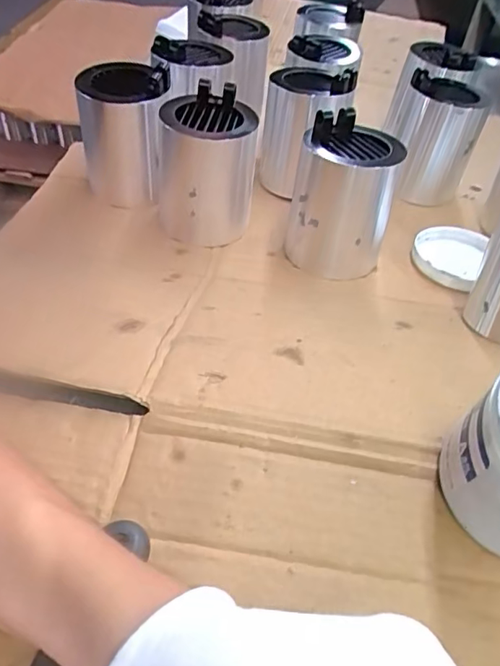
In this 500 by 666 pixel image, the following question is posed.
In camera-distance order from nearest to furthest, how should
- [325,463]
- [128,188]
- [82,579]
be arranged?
[82,579]
[325,463]
[128,188]

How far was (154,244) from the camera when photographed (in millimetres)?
496

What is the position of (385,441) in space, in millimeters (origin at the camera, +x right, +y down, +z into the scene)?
(74, 59, 284)

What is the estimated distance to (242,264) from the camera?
0.49 meters

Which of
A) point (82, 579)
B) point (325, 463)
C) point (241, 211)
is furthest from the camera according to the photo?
point (241, 211)

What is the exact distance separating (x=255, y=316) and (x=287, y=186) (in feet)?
0.76

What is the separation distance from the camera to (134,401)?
0.947ft

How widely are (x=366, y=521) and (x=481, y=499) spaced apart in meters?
0.06

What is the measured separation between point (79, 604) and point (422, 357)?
27.4cm

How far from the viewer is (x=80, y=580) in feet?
0.56

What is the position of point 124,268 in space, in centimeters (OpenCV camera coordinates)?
(-10.9, -5.6, 45.4)

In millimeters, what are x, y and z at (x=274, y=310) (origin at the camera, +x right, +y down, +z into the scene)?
(19, -17, 406)

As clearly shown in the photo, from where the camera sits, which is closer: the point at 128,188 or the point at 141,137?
the point at 141,137

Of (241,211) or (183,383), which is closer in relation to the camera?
(183,383)

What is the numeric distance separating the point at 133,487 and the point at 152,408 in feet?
0.14

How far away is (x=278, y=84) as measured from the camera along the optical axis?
512 mm

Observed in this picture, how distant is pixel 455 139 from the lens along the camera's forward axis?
546 millimetres

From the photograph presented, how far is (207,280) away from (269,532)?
0.25 meters

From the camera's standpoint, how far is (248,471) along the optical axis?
10.65 inches

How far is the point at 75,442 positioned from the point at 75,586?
11.4cm

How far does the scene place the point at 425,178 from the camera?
600mm

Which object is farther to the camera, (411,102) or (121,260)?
(411,102)

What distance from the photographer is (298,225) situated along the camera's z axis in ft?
1.53
